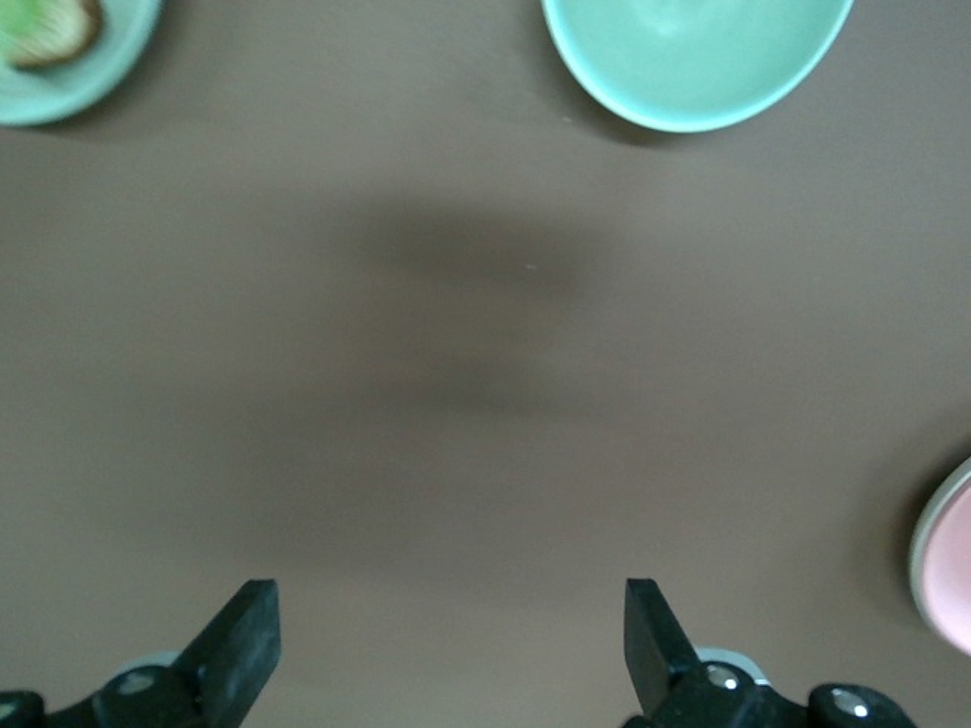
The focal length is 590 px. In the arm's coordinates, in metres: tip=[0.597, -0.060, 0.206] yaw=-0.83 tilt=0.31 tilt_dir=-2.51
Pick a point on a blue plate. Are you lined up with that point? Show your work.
Blue plate: pixel (672, 64)
Where the gripper would land: (484, 338)
Offset right in the image: about 0.097 m
Offset up in the image: about 0.148 m
Image right, in the arm's axes = (cos(yaw), sin(yaw)) = (cos(-0.83), sin(-0.83)) = (0.675, -0.738)
Image up, in the arm's axes = (-sin(yaw), cos(yaw)) = (0.738, 0.675)
Move = offset right * image right + offset up * image up = 0.097 * (0.675, -0.738) + 0.148 * (0.738, 0.675) = (0.175, 0.028) m
Goal = tip + move = (0.597, -0.060) + (0.175, 0.028) = (0.772, -0.032) m
Length of the move = sqrt(0.175^2 + 0.028^2) = 0.177 m
Lined up (within 0.02 m)? 0.177 >= 0.02, so no
